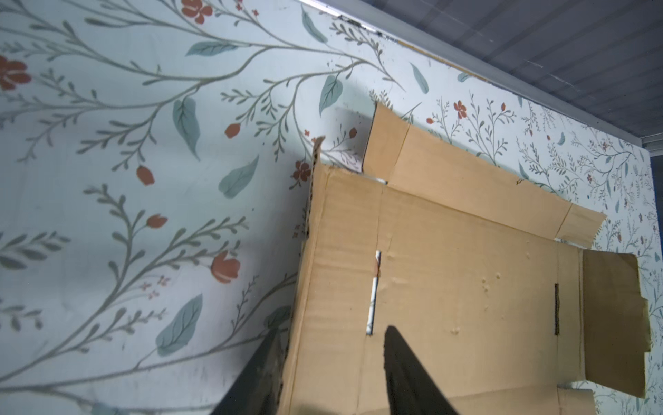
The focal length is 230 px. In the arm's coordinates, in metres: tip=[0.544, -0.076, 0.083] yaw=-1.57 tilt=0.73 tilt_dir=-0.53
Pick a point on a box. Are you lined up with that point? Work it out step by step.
Box: at (519, 313)
Going straight down, the gripper lands at: (290, 306)
Error right in the picture: about 0.258 m
Error up in the picture: about -0.034 m
Picture right, in the arm's axes = (cos(yaw), sin(yaw)) = (cos(-1.57), sin(-1.57)) = (0.001, -1.000)
Picture up, in the arm's axes = (-sin(yaw), cos(yaw)) = (1.000, 0.001)
Move = error right * picture right + error up * picture up = 0.258 * (0.001, -1.000) + (-0.034) * (1.000, 0.001) = (-0.034, -0.258) m
Goal = tip + move = (0.544, -0.076) + (-0.034, -0.258) = (0.510, -0.334) m
Length of the move = sqrt((-0.034)^2 + (-0.258)^2) = 0.260 m
Lined up (within 0.02 m)? 0.260 >= 0.02, so no
